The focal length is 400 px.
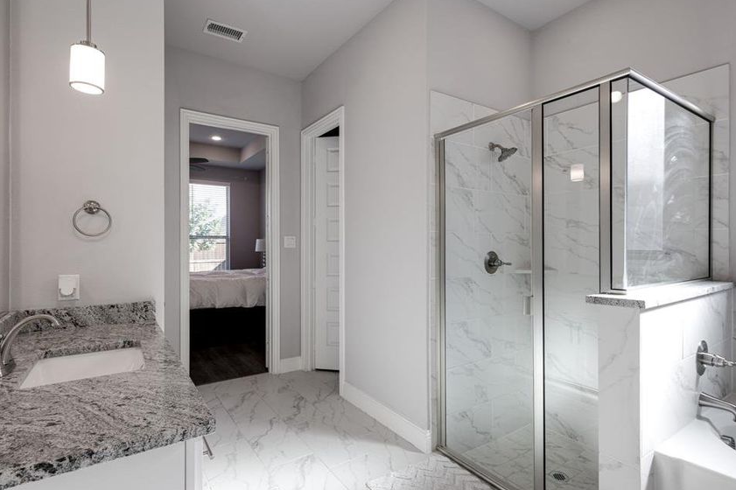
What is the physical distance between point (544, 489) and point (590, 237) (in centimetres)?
113

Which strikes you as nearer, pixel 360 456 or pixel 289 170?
pixel 360 456

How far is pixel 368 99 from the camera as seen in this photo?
9.16 ft

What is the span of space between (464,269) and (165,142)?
245cm

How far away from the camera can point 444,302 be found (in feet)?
7.60

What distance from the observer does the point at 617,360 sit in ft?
4.57

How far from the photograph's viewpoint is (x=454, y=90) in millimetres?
2403

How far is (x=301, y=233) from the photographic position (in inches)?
144

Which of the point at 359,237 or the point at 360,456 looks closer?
the point at 360,456

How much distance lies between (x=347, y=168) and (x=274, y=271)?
1185 millimetres

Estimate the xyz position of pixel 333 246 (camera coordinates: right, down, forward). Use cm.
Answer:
(-32, 1, 370)

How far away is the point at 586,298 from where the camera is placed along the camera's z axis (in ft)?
4.84

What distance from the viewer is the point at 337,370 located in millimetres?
3695

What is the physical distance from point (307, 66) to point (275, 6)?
830 millimetres

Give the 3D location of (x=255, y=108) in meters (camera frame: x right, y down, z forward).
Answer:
(-0.97, -1.18, 3.46)

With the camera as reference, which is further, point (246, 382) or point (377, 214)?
point (246, 382)

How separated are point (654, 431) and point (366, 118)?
2.32 metres

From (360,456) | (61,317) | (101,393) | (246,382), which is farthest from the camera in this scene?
(246,382)

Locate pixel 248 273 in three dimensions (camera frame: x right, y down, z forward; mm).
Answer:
(-1743, 412, 5807)

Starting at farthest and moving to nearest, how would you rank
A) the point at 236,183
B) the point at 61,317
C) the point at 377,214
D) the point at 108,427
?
1. the point at 236,183
2. the point at 377,214
3. the point at 61,317
4. the point at 108,427

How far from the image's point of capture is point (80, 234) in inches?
69.2

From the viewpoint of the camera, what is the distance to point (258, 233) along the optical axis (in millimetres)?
7737

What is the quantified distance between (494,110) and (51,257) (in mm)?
2554
